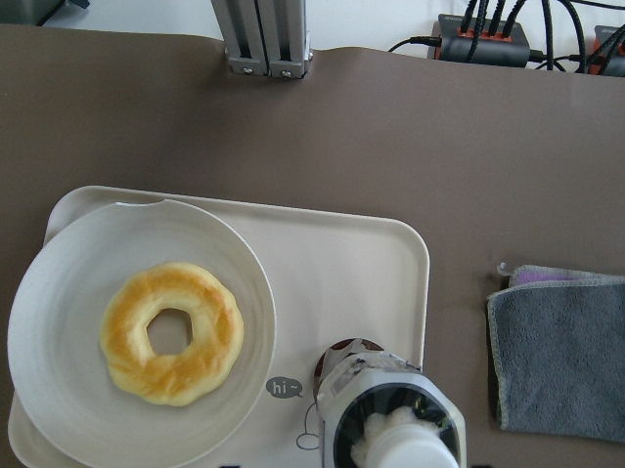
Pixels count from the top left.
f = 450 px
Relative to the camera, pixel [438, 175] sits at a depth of 381 mm.
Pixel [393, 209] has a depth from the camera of 377 mm.
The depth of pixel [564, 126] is 387 mm.
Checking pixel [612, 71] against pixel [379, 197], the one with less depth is pixel [379, 197].
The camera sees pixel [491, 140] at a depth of 385 mm.
